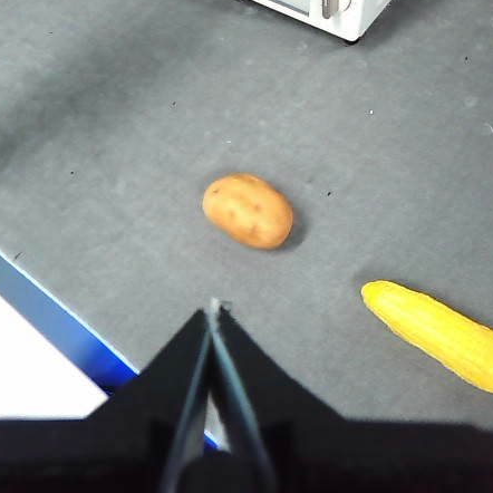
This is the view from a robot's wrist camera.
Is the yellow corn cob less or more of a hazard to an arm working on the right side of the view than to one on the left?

More

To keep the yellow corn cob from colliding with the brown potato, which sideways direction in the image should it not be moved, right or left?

Left

